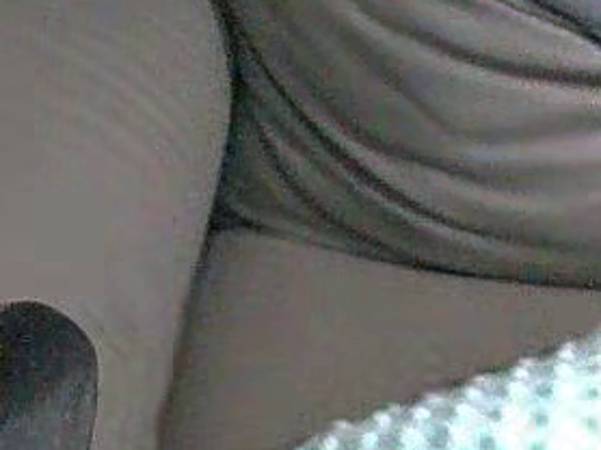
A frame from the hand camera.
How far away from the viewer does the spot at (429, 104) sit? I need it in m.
Approximately 0.546 m

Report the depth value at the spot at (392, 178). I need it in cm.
Approximately 56.3 cm

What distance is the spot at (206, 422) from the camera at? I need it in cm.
Approximately 45.8 cm

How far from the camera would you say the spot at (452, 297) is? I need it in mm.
Approximately 567 mm

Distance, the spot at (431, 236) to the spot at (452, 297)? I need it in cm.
Approximately 4.2 cm

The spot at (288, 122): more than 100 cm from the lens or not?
Nope

